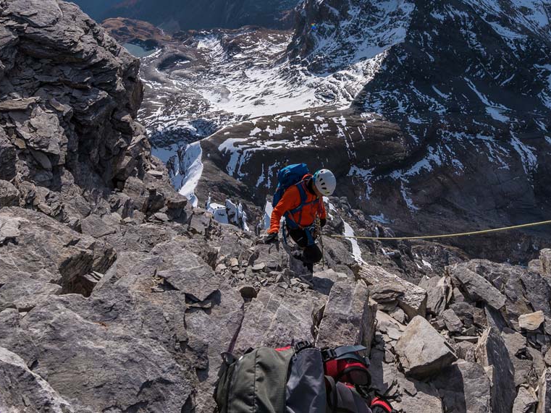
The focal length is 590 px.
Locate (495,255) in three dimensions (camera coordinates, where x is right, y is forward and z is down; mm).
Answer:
(27734, 71457, 6214)

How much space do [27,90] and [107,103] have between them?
90.4 inches

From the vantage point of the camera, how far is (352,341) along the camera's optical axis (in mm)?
6671

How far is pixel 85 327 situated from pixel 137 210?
34.9ft

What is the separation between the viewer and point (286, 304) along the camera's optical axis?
278 inches

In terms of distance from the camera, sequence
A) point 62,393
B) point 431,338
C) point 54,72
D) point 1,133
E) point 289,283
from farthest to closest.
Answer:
point 54,72
point 1,133
point 289,283
point 431,338
point 62,393

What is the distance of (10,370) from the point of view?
4501mm

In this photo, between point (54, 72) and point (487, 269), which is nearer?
point (487, 269)

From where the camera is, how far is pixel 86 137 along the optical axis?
1657 centimetres

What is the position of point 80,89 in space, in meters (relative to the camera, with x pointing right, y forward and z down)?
(-5.24, 16.89, -3.21)

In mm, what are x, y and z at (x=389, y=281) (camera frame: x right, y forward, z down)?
(1907, 9570, 1244)

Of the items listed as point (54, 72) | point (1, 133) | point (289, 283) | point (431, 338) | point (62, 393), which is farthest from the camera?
point (54, 72)

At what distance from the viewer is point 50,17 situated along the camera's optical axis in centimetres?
1674

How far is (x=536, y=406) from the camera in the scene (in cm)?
654

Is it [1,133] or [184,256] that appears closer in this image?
[184,256]

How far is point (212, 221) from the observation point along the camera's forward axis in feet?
57.0

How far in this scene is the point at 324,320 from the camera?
23.2 ft

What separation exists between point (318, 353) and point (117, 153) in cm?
1374

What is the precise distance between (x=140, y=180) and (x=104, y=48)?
13.7 ft

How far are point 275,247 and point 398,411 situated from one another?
515 centimetres

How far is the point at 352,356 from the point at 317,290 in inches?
164

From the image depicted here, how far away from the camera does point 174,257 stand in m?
7.83

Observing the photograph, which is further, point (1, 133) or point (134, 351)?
point (1, 133)
